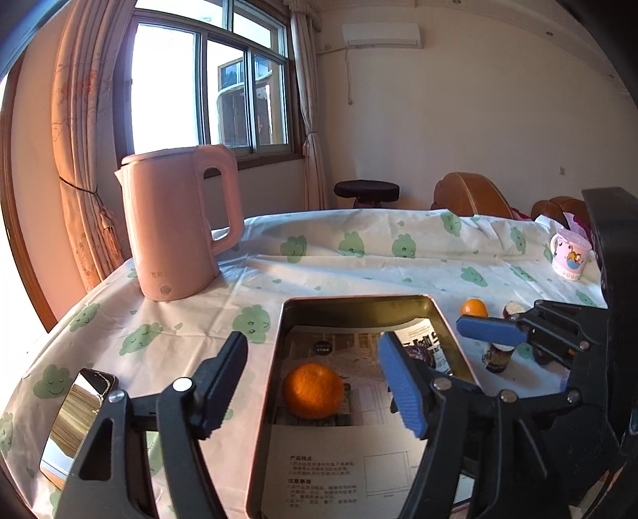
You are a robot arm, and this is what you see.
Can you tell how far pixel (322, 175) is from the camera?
approx. 2278 mm
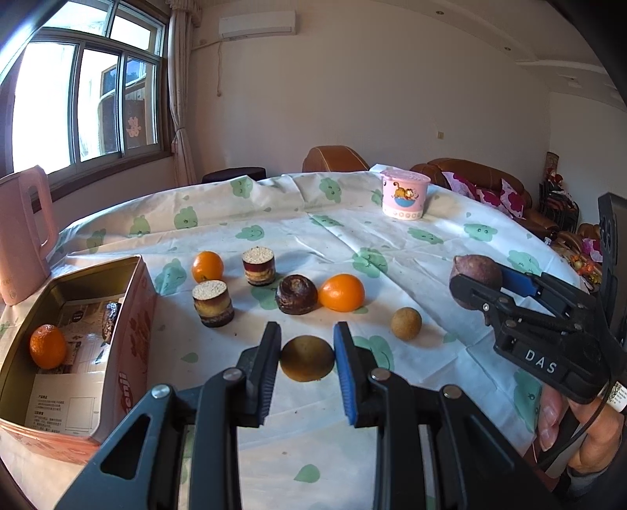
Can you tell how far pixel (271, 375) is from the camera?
approx. 88 mm
